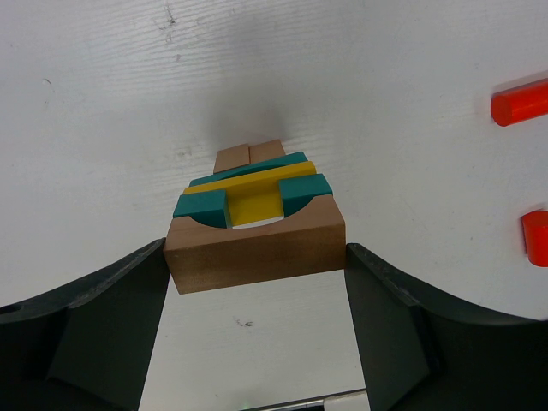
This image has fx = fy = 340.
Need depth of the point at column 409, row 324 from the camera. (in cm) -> That's 8.0 cm.
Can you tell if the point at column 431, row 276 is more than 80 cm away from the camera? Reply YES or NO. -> NO.
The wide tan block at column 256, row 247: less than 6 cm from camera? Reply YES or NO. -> NO.
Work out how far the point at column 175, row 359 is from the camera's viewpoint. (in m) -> 0.357 m or so.
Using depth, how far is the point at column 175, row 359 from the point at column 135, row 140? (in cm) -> roughly 23.7 cm
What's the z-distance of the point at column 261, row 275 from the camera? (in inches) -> Depth: 5.6 in.
